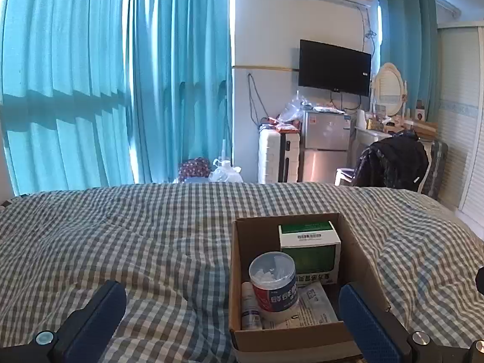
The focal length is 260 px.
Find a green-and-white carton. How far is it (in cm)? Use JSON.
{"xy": [313, 244], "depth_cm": 36.1}
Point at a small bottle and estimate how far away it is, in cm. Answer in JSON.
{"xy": [250, 306], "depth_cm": 36.4}
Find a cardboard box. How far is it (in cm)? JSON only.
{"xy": [254, 235], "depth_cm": 44.7}
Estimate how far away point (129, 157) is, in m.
2.20
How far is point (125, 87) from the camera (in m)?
1.95
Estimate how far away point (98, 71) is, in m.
1.37
